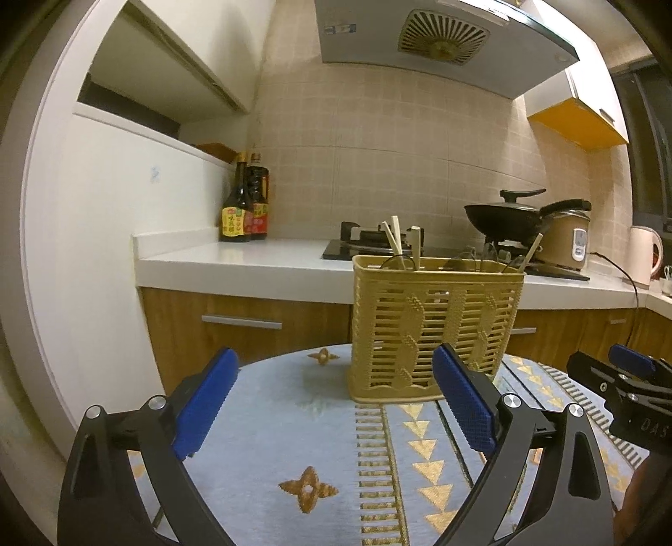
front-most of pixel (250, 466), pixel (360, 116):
Pixel (250, 466)
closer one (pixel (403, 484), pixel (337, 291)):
Pixel (403, 484)
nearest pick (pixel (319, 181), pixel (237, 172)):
Pixel (237, 172)
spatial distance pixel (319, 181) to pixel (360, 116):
31.3 cm
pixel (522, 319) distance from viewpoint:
39.2 cm
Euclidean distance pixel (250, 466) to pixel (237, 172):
73.1 cm
